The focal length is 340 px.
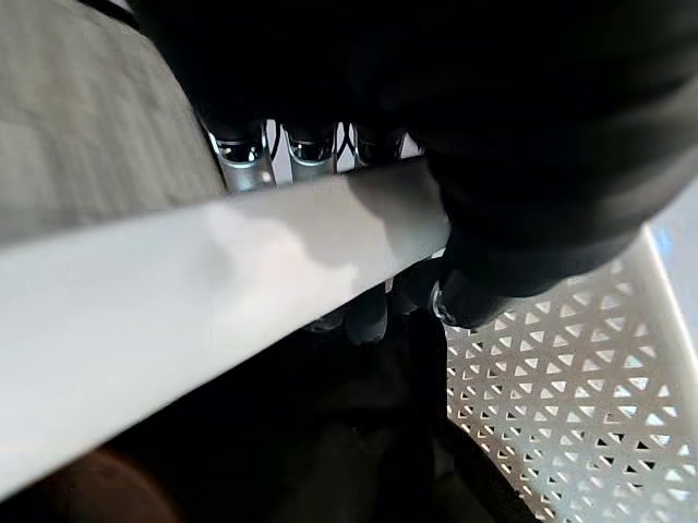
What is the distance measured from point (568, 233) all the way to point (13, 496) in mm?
151

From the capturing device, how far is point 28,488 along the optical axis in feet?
0.309

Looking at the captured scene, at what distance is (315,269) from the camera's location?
0.261ft

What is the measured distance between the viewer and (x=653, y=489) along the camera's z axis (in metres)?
0.181

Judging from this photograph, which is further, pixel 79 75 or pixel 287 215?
pixel 79 75

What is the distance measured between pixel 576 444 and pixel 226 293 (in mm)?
224

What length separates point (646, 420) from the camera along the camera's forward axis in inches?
6.90

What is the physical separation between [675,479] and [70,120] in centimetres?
111.9

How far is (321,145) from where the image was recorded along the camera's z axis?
0.115 metres

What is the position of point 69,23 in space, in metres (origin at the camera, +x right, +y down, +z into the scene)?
(-0.737, -0.664, 0.866)

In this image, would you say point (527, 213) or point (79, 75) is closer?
point (527, 213)

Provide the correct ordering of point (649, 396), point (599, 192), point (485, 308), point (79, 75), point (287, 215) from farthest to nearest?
point (79, 75)
point (649, 396)
point (485, 308)
point (287, 215)
point (599, 192)

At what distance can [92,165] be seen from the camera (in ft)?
2.557

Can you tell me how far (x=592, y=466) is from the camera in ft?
0.646

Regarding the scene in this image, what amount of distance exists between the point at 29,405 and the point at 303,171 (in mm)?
102

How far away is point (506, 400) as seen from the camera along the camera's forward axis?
0.725 feet

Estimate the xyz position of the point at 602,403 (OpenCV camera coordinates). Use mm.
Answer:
(134, 67, 185)

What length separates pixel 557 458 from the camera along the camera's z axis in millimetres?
209

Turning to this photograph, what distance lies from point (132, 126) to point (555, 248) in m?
1.116

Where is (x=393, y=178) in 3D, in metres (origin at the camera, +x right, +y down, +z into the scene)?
(0.011, -0.030, 0.098)

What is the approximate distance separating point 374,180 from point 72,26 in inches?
48.92

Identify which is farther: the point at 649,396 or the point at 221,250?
the point at 649,396

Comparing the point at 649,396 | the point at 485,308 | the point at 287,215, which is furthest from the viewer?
the point at 649,396
